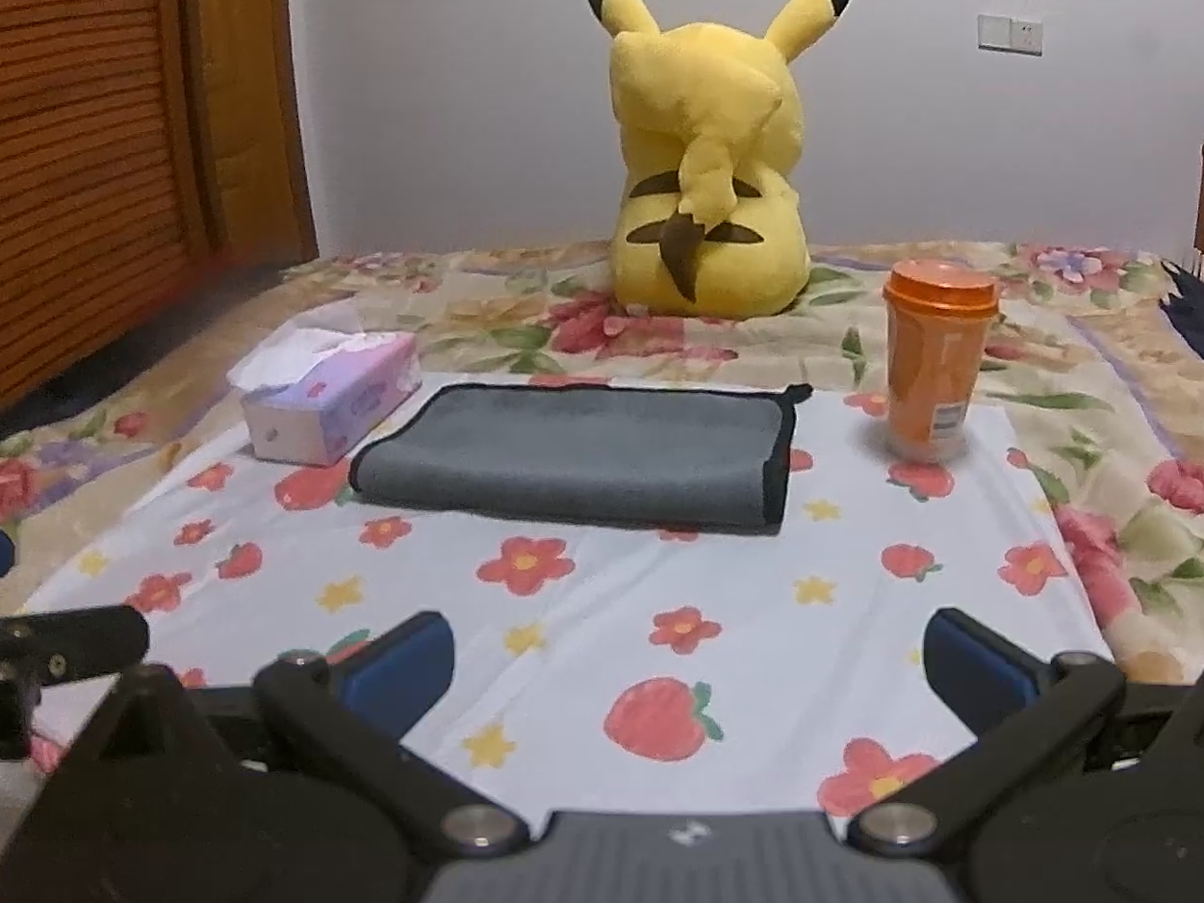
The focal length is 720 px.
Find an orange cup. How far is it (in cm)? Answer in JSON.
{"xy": [942, 310], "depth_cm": 44.5}
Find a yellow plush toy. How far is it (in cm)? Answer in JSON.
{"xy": [707, 106], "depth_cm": 70.5}
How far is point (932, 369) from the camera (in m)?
0.471
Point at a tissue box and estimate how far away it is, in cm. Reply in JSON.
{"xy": [317, 419], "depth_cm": 49.8}
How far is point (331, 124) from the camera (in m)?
1.772
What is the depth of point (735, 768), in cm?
28.5
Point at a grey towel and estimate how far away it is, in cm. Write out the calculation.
Position in the image: (536, 453)
Edges: (358, 455), (789, 458)
Size in pixels = sqrt((789 - 358)^2 + (458 - 455)^2) = 431 px
Actual size: about 31.0 cm
Distance = focal length * actual size / size in pixels = 720 * 31.0 / 431 = 51.8 cm
